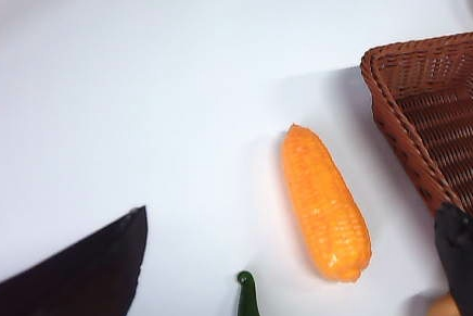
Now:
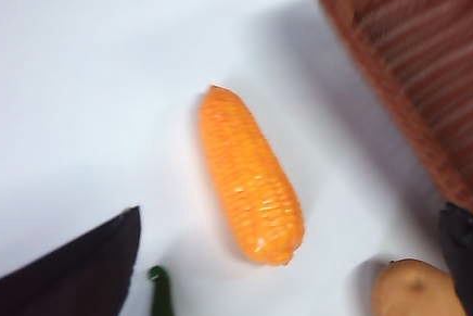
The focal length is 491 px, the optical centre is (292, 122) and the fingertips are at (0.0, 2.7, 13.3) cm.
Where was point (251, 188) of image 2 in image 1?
[327, 211]
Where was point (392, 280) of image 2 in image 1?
[437, 311]
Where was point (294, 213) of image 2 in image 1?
[363, 236]
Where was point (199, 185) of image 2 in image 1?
[279, 208]
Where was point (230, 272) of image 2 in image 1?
[307, 284]
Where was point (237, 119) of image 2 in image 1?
[315, 153]
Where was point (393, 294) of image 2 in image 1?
out of view
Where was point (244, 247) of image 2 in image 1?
[320, 262]
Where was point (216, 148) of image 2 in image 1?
[297, 176]
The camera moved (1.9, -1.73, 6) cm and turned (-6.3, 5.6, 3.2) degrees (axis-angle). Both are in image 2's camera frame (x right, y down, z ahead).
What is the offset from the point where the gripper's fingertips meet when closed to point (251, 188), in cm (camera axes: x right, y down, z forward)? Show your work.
In image 1: (327, 211)
Lens distortion: small
With the camera's turn undone = (327, 211) rotated by (6.3, -5.6, -3.2) degrees = (282, 155)
Disparity in y = 155 - 188 = -33 px
Pixels from centre = 155 - 122 = 33 px
Depth = (focal length * move down - pixels from centre * move ahead) / disparity = (491 * (-1.73) - 33 * 6) / (-33) = (-849.43 - 198) / (-33) = -1047.43 / (-33) = 31.7 cm
Right of the camera = (x - centre x) * depth / focal length = (251 - 292) * 31.7 / 491 = -2.6 cm
Down from the camera = (y - centre y) * depth / focal length = (188 - 122) * 31.7 / 491 = 4.3 cm
From the fingertips = (right, down, depth) - fingertips = (-2.6, 4.3, 31.7) - (0.0, 2.7, 13.3) = (-2.6, 1.6, 18.4) cm
Would the fingertips close on that exact spot? no
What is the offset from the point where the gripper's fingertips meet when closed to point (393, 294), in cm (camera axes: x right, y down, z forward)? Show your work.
In image 1: out of view, so can't triangulate
Estimated depth ≈ 30.5 cm
Right of the camera = (x - centre x) * depth / focal length = (393 - 292) * 30.5 / 491 = 6.3 cm
Down from the camera = (y - centre y) * depth / focal length = (294 - 122) * 30.5 / 491 = 10.7 cm
From the fingertips = (right, down, depth) - fingertips = (6.3, 10.7, 30.5) - (0.0, 2.7, 13.3) = (6.3, 8.0, 17.2) cm
Would the fingertips close on that exact spot? no
